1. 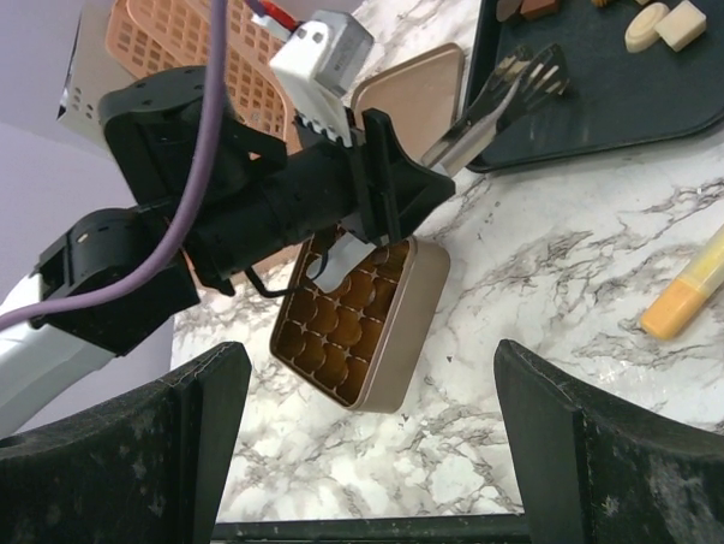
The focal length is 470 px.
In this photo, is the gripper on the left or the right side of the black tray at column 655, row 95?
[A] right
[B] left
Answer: [B]
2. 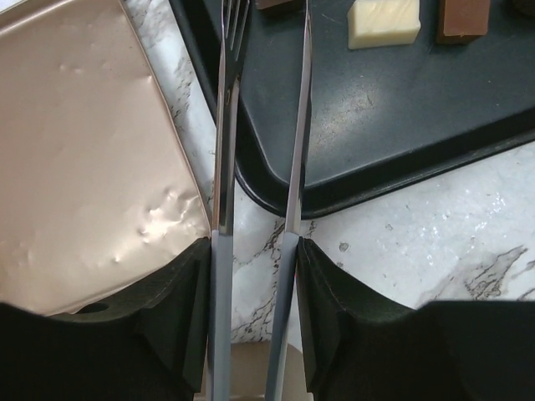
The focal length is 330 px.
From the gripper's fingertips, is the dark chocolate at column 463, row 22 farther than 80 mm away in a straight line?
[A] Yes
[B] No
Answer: [A]
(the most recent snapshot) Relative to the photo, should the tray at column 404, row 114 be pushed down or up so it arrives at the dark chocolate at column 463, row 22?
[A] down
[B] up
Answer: [B]
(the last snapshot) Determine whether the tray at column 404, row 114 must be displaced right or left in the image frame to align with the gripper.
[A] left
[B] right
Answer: [A]
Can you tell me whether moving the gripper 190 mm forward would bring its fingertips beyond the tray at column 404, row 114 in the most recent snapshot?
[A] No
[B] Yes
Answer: [B]
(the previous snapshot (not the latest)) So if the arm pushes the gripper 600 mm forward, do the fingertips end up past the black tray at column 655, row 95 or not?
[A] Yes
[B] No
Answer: [A]
